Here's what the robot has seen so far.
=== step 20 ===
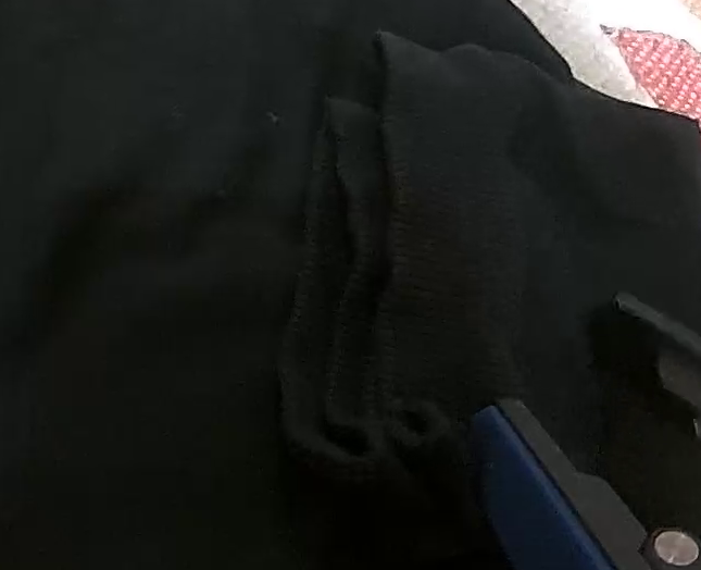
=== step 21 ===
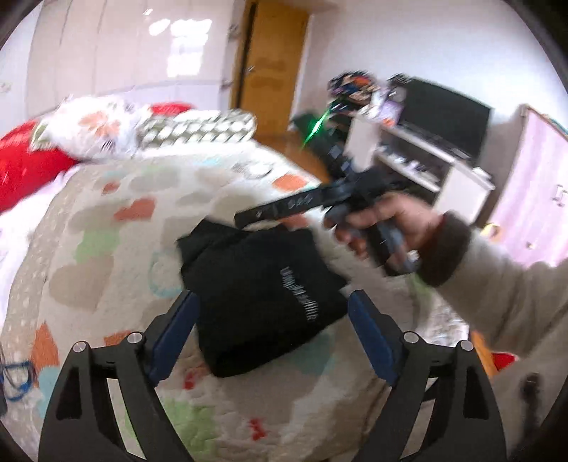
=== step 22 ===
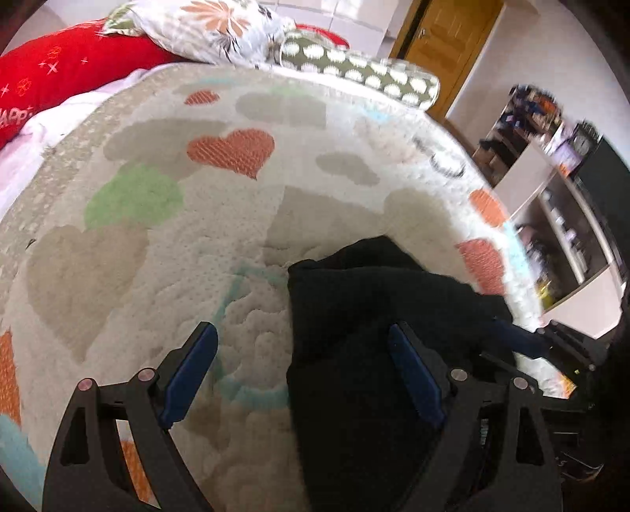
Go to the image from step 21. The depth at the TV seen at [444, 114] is 108.9 centimetres.
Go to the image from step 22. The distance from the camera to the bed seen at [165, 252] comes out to 14.8 centimetres.
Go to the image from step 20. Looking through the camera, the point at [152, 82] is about 14.5 centimetres away.
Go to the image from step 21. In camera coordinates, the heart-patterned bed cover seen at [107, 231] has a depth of 31.3 centimetres.
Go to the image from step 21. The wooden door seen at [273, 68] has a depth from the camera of 235.0 centimetres.
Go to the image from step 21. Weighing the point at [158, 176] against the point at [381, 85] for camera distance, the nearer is the point at [158, 176].
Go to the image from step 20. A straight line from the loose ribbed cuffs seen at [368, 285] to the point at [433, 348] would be 1.9 centimetres long.
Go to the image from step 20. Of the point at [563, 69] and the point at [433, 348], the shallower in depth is the point at [433, 348].
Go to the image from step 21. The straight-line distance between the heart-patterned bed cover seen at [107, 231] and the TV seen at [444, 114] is 198.2 centimetres.
